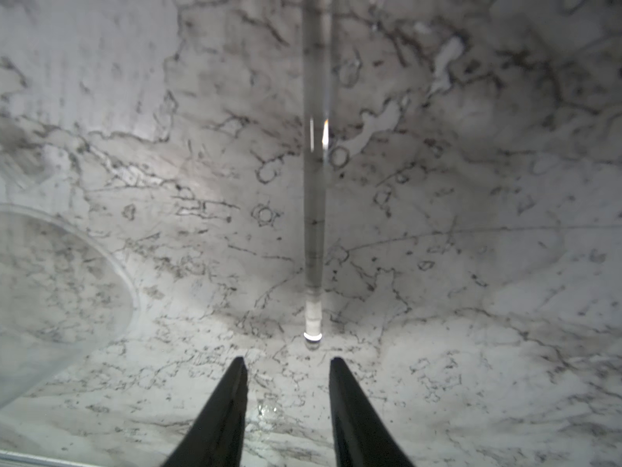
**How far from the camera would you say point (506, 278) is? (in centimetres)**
Approximately 10.0cm

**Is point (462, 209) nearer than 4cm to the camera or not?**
No

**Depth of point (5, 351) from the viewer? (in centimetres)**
Approximately 10.1cm

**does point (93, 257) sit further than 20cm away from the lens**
No

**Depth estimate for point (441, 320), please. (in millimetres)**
Approximately 109mm

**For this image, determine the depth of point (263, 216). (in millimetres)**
Approximately 78mm

